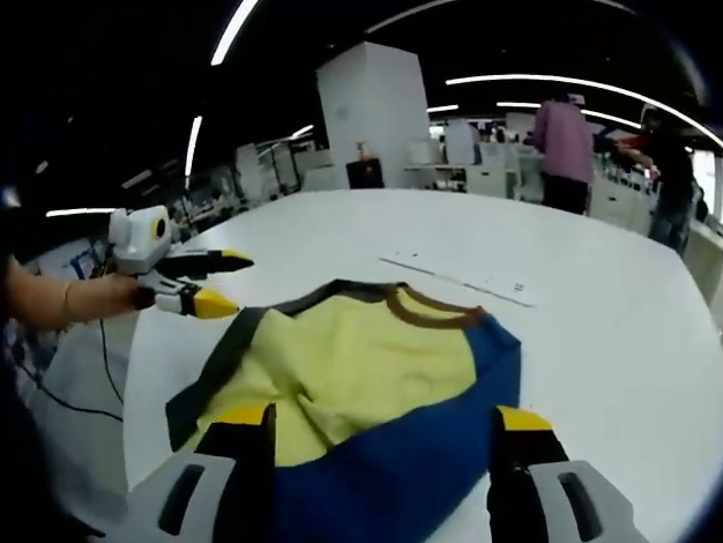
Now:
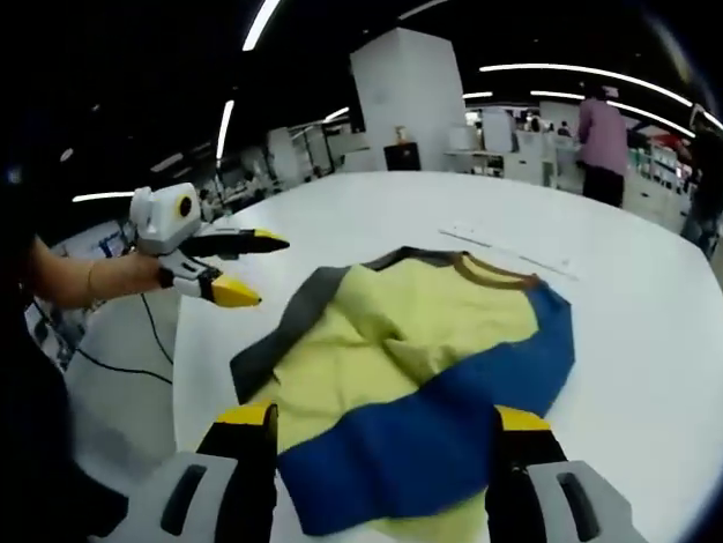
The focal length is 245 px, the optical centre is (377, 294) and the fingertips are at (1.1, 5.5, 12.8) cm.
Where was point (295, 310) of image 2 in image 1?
[216, 358]
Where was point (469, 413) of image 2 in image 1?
[383, 483]
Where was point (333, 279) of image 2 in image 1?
[250, 325]
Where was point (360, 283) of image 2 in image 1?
[273, 332]
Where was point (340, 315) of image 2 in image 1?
[256, 366]
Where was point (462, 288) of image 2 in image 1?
[393, 329]
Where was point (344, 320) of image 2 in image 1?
[260, 370]
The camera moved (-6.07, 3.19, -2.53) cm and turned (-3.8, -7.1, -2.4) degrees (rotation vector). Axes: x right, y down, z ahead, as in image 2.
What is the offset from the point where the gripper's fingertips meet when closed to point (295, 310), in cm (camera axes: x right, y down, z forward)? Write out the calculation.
In image 1: (216, 358)
Lens distortion: too large to triangulate
Depth ≈ 29.3 cm
Right of the camera ≈ -10.2 cm
Down from the camera ≈ 1.9 cm
Offset = (right, down, depth) - fingertips = (-10.2, 1.9, 29.3) - (1.1, 5.5, 12.8) = (-11.3, -3.6, 16.5) cm
Between the fingers? no
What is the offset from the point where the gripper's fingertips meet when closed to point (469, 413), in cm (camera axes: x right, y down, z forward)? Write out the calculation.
In image 1: (383, 483)
Lens distortion: too large to triangulate
Depth ≈ 15.4 cm
Right of the camera ≈ 6.7 cm
Down from the camera ≈ 8.6 cm
Offset = (right, down, depth) - fingertips = (6.7, 8.6, 15.4) - (1.1, 5.5, 12.8) = (5.6, 3.1, 2.6) cm
Between the fingers? no
